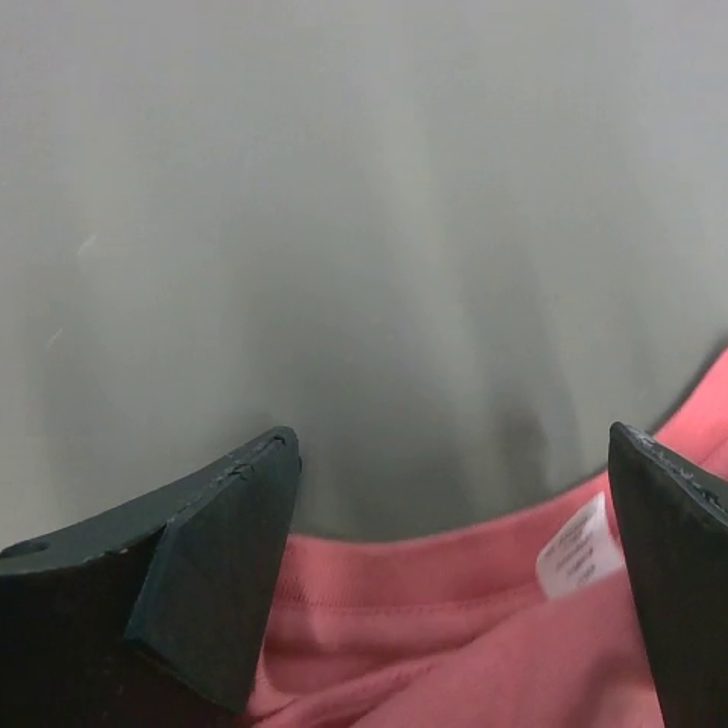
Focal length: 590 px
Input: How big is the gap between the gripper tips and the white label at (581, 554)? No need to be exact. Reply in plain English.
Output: Something like 49 millimetres.
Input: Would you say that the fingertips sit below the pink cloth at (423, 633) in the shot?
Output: No.
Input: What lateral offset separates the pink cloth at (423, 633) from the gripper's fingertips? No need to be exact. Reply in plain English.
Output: Estimate: 6 millimetres left.
